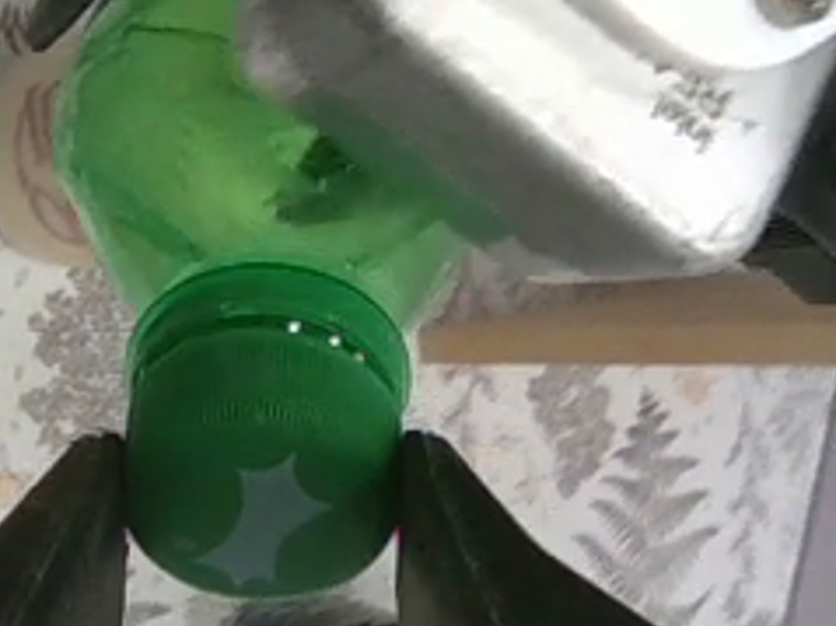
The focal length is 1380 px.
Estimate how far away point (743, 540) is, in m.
0.692
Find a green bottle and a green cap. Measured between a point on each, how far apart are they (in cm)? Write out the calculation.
Green bottle: pixel (281, 274), depth: about 15.2 cm
Green cap: pixel (264, 365), depth: about 14.2 cm
Gap across the image: about 1.0 cm
Depth gap = 15.2 - 14.2 = 1.0 cm
Straight-line distance = sqrt(gap across the image^2 + depth gap^2) = sqrt(1.0^2 + 1.0^2) = 1.4 cm
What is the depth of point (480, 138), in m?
0.104
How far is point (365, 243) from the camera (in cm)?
17.0
